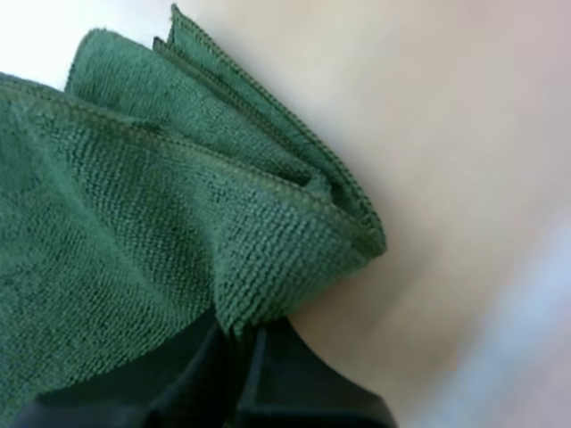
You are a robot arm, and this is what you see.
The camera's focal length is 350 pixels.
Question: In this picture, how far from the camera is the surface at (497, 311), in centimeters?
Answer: About 10.4 cm

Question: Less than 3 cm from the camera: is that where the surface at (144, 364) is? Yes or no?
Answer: No

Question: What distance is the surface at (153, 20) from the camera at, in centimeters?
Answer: About 17.3 cm

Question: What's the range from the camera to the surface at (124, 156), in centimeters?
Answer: About 11.1 cm

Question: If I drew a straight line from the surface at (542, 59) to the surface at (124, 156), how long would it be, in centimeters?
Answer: About 13.4 cm

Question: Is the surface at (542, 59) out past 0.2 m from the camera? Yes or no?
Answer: No

